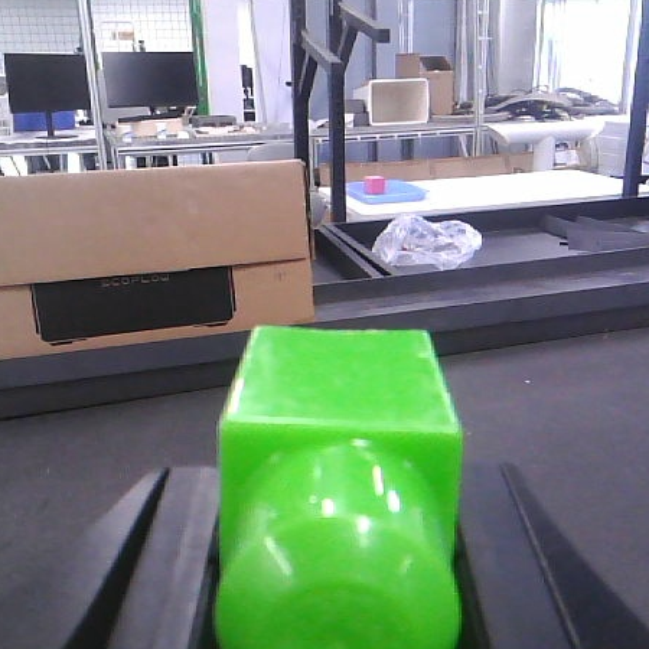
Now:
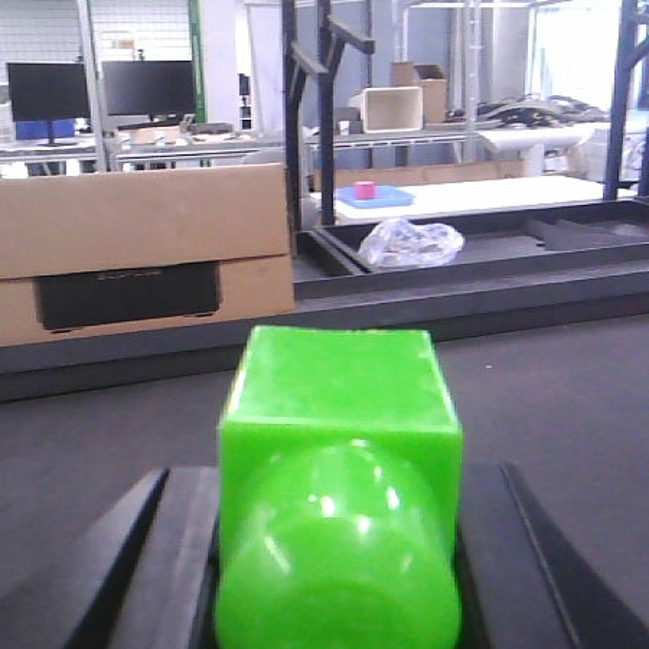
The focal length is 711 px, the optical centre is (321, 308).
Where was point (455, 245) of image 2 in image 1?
[473, 244]
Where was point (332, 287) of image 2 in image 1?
[350, 291]
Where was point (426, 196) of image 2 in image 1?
[438, 191]
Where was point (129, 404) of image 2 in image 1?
[136, 422]
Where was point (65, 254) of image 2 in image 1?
[66, 259]
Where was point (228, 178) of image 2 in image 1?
[242, 175]
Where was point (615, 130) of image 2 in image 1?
[635, 123]
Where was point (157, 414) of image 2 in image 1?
[167, 434]
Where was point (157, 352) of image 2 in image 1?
[166, 365]
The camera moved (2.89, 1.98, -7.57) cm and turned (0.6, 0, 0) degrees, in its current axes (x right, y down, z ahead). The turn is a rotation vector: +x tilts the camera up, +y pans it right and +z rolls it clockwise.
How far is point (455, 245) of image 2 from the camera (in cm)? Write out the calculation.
Same point in image 1: (473, 244)
Lens distortion: small
Corrected for the turn = (473, 244) rotated by (-0.6, 0, 0) degrees = (473, 251)
Shift in x = 473 - 455 = 18 px
Pixels from centre = 473 - 321 = 152 px
Depth = (focal length * move right - pixels from centre * move ahead) / shift = (711 * 2.89 - 152 * (-7.57)) / 18 = (2054.79 - (-1150.64)) / 18 = 3205.43 / 18 = 178.1 cm
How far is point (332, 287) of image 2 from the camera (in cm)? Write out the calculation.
Same point in image 1: (350, 291)
Lens distortion: small
Corrected for the turn = (350, 291) rotated by (-0.6, 0, 0) degrees = (350, 298)
Shift in x = 350 - 332 = 18 px
Pixels from centre = 350 - 321 = 29 px
Depth = (focal length * move right - pixels from centre * move ahead) / shift = (711 * 2.89 - 29 * (-7.57)) / 18 = (2054.79 - (-219.53)) / 18 = 2274.32 / 18 = 126.4 cm
